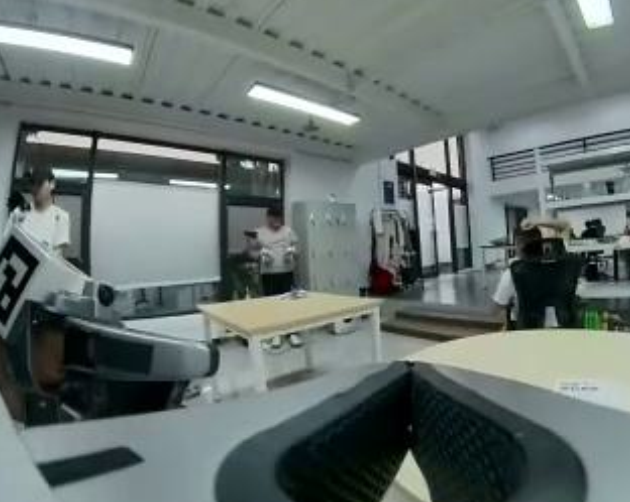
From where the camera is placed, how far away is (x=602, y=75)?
1.822 metres

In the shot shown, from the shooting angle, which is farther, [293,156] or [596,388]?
[293,156]

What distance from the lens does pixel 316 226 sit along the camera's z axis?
4205 millimetres

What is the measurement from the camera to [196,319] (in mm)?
3933

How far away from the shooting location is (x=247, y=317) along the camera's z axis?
1904 millimetres

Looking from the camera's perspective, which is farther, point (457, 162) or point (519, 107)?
point (457, 162)

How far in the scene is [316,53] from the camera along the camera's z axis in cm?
240.6

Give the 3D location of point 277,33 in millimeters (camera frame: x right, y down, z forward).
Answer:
(-401, -1715, 2159)

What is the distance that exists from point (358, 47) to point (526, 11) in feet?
4.669

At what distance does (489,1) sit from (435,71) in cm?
105.3

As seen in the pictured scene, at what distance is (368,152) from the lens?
474.9cm

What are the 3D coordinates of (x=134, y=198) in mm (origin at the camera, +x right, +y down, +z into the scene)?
(-2278, -589, 3753)

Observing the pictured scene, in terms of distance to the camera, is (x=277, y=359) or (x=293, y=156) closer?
(x=277, y=359)

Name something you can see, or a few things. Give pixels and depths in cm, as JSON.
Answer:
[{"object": "book", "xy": [592, 392], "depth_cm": 47.1}]

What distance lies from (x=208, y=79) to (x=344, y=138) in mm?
2267

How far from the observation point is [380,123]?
392.6cm

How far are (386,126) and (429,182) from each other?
1.918 metres

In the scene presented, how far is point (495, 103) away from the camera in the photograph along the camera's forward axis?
2892mm
